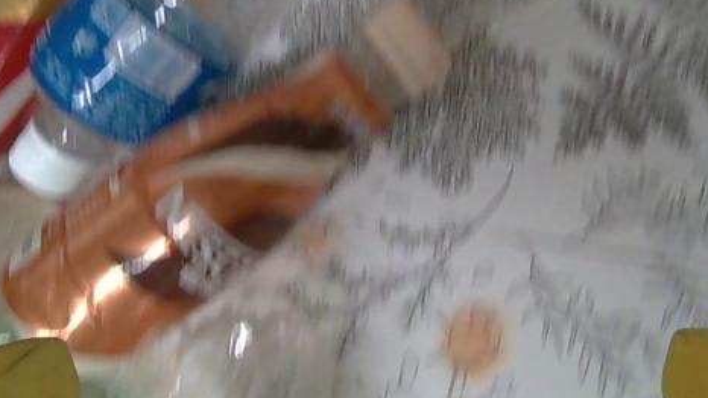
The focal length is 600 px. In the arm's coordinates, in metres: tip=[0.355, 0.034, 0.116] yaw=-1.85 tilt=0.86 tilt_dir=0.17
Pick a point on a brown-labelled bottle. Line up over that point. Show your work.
Brown-labelled bottle: at (178, 243)
Spot straight below the gripper: (519, 343)
Error right in the picture ~ -0.089 m
Error up in the picture ~ 0.031 m
Picture right, in the arm's axes = (cos(yaw), sin(yaw)) = (cos(-1.85), sin(-1.85)) = (-0.276, -0.961)
Picture up, in the arm's axes = (-sin(yaw), cos(yaw)) = (0.961, -0.276)
Move = error right * picture right + error up * picture up = -0.089 * (-0.276, -0.961) + 0.031 * (0.961, -0.276) = (0.054, 0.077) m
Target = tip + move = (0.355, 0.034) + (0.054, 0.077) = (0.409, 0.111) m
Distance to move = sqrt(0.054**2 + 0.077**2) = 0.094 m
Lined up to begin with (within 0.02 m)? 0.094 >= 0.02, so no
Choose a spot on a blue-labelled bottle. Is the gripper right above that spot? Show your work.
Blue-labelled bottle: at (123, 61)
Spot straight below the gripper: (519, 343)
Error right in the picture ~ -0.117 m
Error up in the picture ~ 0.095 m
Picture right, in the arm's axes = (cos(yaw), sin(yaw)) = (cos(-1.85), sin(-1.85)) = (-0.276, -0.961)
Picture up, in the arm's axes = (-sin(yaw), cos(yaw)) = (0.961, -0.276)
Move = error right * picture right + error up * picture up = -0.117 * (-0.276, -0.961) + 0.095 * (0.961, -0.276) = (0.124, 0.086) m
Target = tip + move = (0.355, 0.034) + (0.124, 0.086) = (0.479, 0.120) m
Distance to move = sqrt(0.124**2 + 0.086**2) = 0.151 m
Lined up (within 0.02 m)? 0.151 >= 0.02, so no
